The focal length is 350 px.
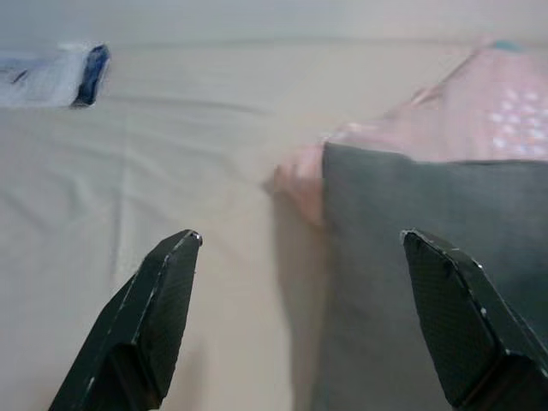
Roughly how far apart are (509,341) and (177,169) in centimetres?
53.0

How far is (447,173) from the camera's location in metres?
0.279

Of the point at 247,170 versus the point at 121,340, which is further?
the point at 247,170

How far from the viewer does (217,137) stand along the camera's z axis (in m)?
0.591

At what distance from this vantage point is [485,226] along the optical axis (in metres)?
0.239

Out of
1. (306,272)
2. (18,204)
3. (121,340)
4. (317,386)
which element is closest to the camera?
(121,340)

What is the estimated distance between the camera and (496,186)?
25.7 cm

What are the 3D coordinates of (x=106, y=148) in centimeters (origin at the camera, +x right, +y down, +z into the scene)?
(-29.4, -9.6, 59.5)

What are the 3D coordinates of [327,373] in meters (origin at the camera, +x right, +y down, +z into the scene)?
(0.041, 0.141, 0.290)

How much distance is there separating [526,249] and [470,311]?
19.0cm

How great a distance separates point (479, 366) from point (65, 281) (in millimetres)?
484

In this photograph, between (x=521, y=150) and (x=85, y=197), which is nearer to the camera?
(x=521, y=150)

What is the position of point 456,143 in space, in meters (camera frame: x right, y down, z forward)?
(0.195, -0.067, 0.382)

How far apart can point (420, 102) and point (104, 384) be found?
488 millimetres

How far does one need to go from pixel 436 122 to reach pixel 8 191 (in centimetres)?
61.8

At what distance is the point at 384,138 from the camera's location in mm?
415

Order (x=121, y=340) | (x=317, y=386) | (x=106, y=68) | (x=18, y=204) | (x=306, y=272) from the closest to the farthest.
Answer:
1. (x=121, y=340)
2. (x=317, y=386)
3. (x=306, y=272)
4. (x=18, y=204)
5. (x=106, y=68)

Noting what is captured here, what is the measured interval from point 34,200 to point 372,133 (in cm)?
49.9

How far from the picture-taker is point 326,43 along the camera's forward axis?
33.02 inches

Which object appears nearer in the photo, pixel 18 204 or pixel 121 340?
pixel 121 340

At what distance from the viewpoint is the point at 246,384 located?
347 mm

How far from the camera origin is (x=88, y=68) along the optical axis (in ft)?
2.406

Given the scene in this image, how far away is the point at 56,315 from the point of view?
40.9 centimetres
